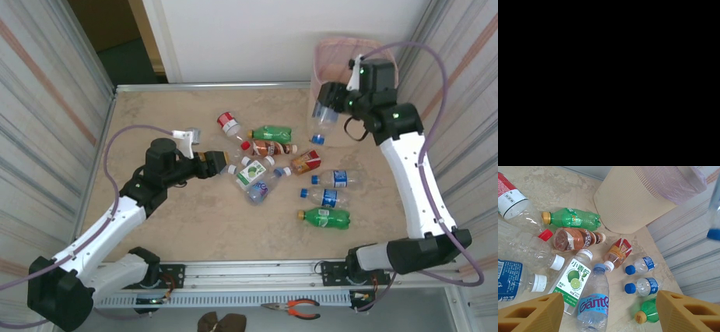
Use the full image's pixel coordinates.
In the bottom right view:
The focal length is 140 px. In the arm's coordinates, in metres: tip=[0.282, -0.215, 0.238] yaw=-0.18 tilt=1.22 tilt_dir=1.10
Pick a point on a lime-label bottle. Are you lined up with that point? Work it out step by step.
Lime-label bottle: pixel (572, 281)
Going straight down, the gripper lands at: (528, 330)
Gap right in the picture ≈ 0.047 m
Gap up in the picture ≈ 0.087 m
Picture right, in the arm's axes = (cos(yaw), sin(yaw)) = (cos(-0.18), sin(-0.18)) = (0.984, -0.179)
Picture up, in the arm's axes = (-sin(yaw), cos(yaw)) = (0.179, 0.984)
Move = gap right × picture right + gap up × picture up = 0.047 × (0.984, -0.179) + 0.087 × (0.179, 0.984) = (0.062, 0.077) m
New position = tip + move = (0.282, -0.215) + (0.062, 0.077) = (0.344, -0.138) m
Distance to move = √(0.062² + 0.077²) = 0.099 m
Lined up (within 0.02 m)? 0.099 ≥ 0.02, so no
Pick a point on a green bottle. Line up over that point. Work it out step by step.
Green bottle: pixel (576, 218)
Going straight down, the gripper lands at: (528, 330)
Gap right in the picture ≈ 0.016 m
Gap up in the picture ≈ 0.248 m
Picture right, in the arm's axes = (cos(yaw), sin(yaw)) = (cos(-0.18), sin(-0.18)) = (0.984, -0.179)
Picture up, in the arm's axes = (-sin(yaw), cos(yaw)) = (0.179, 0.984)
Move = gap right × picture right + gap up × picture up = 0.016 × (0.984, -0.179) + 0.248 × (0.179, 0.984) = (0.060, 0.241) m
New position = tip + move = (0.282, -0.215) + (0.060, 0.241) = (0.342, 0.026) m
Distance to move = √(0.060² + 0.241²) = 0.248 m
Already lined up (within 0.02 m)? 0.248 ≥ 0.02, so no
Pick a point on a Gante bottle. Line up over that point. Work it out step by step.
Gante bottle: pixel (593, 299)
Going straight down, the gripper lands at: (528, 330)
Gap right in the picture ≈ 0.090 m
Gap up in the picture ≈ 0.057 m
Picture right, in the arm's axes = (cos(yaw), sin(yaw)) = (cos(-0.18), sin(-0.18)) = (0.984, -0.179)
Picture up, in the arm's axes = (-sin(yaw), cos(yaw)) = (0.179, 0.984)
Move = gap right × picture right + gap up × picture up = 0.090 × (0.984, -0.179) + 0.057 × (0.179, 0.984) = (0.099, 0.040) m
New position = tip + move = (0.282, -0.215) + (0.099, 0.040) = (0.381, -0.175) m
Distance to move = √(0.099² + 0.040²) = 0.107 m
Already lined up (within 0.02 m)? 0.107 ≥ 0.02, so no
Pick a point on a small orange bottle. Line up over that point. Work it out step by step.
Small orange bottle: pixel (617, 253)
Going straight down, the gripper lands at: (528, 330)
Gap right in the picture ≈ 0.159 m
Gap up in the picture ≈ 0.202 m
Picture right, in the arm's axes = (cos(yaw), sin(yaw)) = (cos(-0.18), sin(-0.18)) = (0.984, -0.179)
Picture up, in the arm's axes = (-sin(yaw), cos(yaw)) = (0.179, 0.984)
Move = gap right × picture right + gap up × picture up = 0.159 × (0.984, -0.179) + 0.202 × (0.179, 0.984) = (0.193, 0.170) m
New position = tip + move = (0.282, -0.215) + (0.193, 0.170) = (0.475, -0.045) m
Distance to move = √(0.193² + 0.170²) = 0.257 m
Already lined up (within 0.02 m)? 0.257 ≥ 0.02, so no
